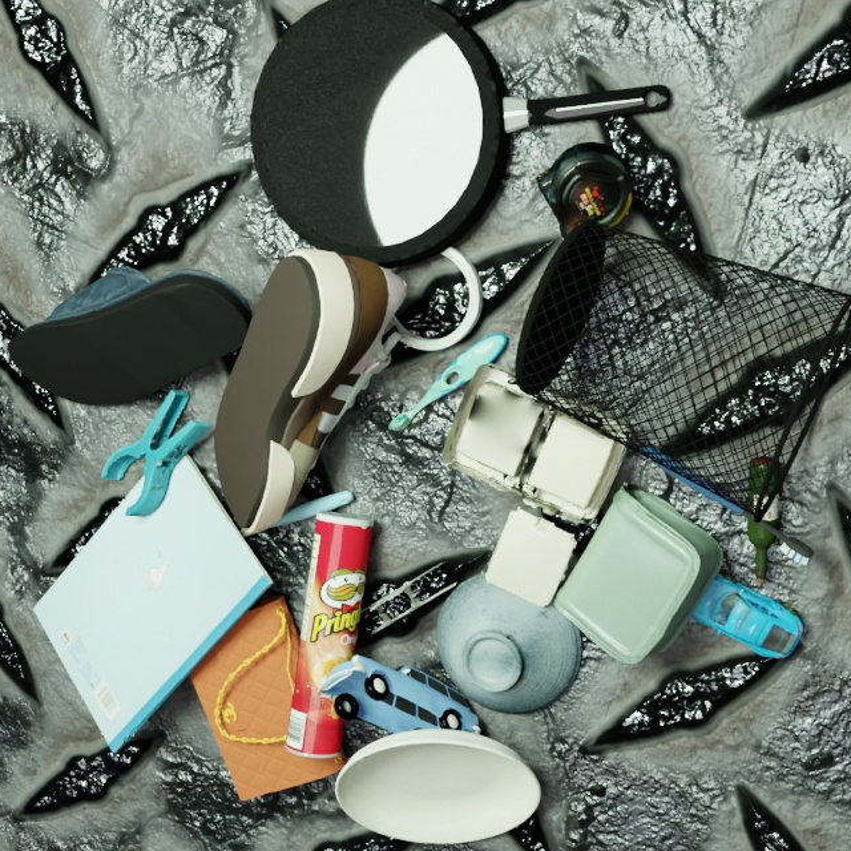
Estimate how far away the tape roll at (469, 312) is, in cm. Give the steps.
Edge pixels: (466, 258), (406, 346)
Physical size parallel to the image plane ≈ 9.2 cm
Size in pixels = √((466 - 406)² + (346 - 258)²) = 107 px
Focal length ≈ 1220 px
Distance = focal length × physical size / size in pixels = 1220 × 9.2 / 107 = 104.9 cm
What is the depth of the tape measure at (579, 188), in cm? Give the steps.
Edge pixels: (539, 187), (632, 187)
Physical size parallel to the image plane ≈ 7.5 cm
Size in pixels = 632 - 539 = 93 px
Distance = focal length × physical size / size in pixels = 1220 × 7.5 / 93 = 98.4 cm
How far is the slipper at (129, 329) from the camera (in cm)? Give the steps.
Edge pixels: (38, 384), (224, 282)
Physical size parallel to the image plane ≈ 19.1 cm
Size in pixels = √((224 - 38)² + (384 - 282)²) = 212 px
Distance = focal length × physical size / size in pixels = 1220 × 19.1 / 212 = 109.9 cm
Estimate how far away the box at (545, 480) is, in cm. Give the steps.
Edge pixels: (574, 419), (487, 581)
Physical size parallel to the image plane ≈ 15.8 cm
Size in pixels = √((574 - 487)² + (581 - 419)²) = 184 px
Distance = focal length × physical size / size in pixels = 1220 × 15.8 / 184 = 104.8 cm
